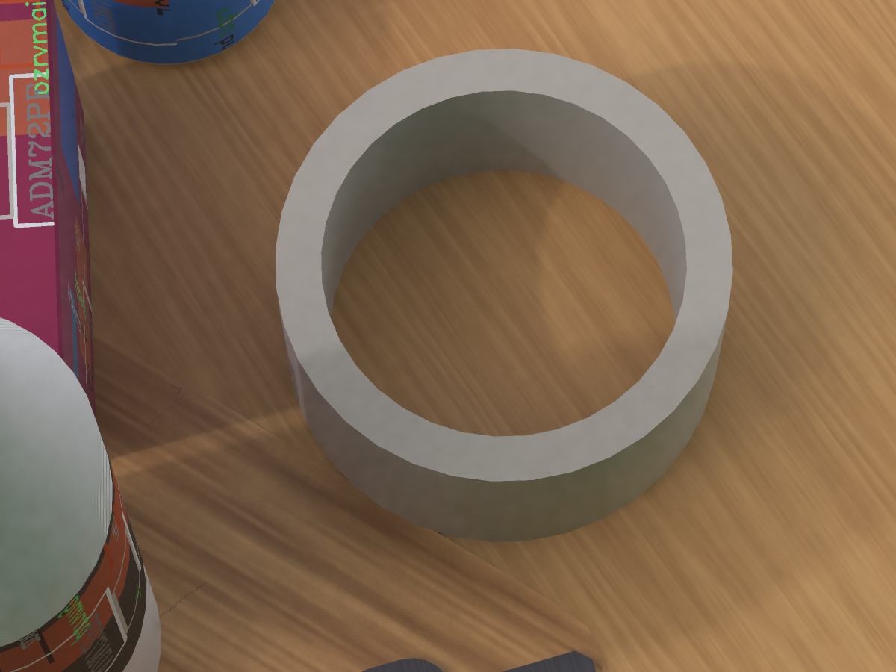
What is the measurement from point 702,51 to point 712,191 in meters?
0.071

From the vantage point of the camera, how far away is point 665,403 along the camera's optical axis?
2.582 feet

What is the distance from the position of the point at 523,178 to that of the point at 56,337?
13.4 cm

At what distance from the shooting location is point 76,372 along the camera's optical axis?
0.794 m

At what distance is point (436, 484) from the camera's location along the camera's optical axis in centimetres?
79.3

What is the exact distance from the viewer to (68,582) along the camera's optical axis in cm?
69.6

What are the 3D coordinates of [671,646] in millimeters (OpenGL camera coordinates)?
(48, -66, -821)

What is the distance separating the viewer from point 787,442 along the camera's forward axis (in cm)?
83.5

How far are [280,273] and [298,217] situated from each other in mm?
13

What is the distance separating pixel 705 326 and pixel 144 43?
0.146m

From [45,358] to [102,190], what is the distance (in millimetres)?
170

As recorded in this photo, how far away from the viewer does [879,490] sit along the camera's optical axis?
831mm

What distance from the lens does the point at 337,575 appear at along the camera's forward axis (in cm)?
82.6

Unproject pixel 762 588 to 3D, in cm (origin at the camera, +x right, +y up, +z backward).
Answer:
(6.8, -5.4, -82.5)

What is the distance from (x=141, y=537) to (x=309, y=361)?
0.066 m

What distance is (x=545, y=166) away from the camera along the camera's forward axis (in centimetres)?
84.8

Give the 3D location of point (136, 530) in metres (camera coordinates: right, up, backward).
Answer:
(-0.067, -0.042, -0.829)

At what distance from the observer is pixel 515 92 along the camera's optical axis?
31.87 inches
